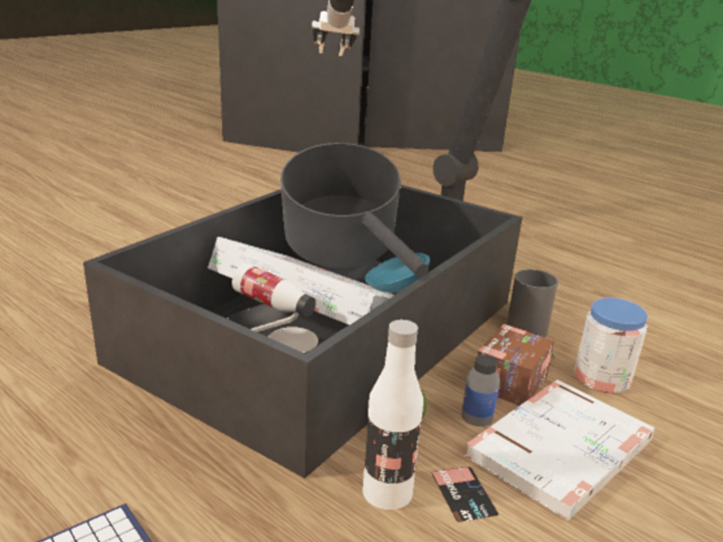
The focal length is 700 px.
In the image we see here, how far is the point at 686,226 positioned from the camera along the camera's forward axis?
1.720 meters

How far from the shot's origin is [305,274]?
1052 millimetres

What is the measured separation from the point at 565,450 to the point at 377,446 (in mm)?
273

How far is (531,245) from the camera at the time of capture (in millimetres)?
1557

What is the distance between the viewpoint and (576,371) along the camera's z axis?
3.542 feet

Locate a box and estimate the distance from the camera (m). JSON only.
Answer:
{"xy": [519, 362], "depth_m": 0.997}

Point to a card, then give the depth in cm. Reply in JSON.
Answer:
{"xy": [464, 494], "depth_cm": 84.2}

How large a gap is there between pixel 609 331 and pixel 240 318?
1.783 feet

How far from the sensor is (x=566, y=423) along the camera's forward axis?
3.117 feet

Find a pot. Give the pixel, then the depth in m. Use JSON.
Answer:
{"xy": [343, 192], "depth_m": 1.314}

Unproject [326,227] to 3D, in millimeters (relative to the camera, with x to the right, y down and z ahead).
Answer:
(-56, -69, 1122)

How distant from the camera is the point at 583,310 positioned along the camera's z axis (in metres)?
1.294

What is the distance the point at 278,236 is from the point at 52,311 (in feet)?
1.351

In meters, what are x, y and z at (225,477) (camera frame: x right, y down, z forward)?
(-0.166, 0.253, 0.846)

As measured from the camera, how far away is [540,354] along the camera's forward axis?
101.9 centimetres

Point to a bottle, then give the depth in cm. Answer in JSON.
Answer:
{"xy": [273, 291], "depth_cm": 98.4}

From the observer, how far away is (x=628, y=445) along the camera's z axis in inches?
36.01
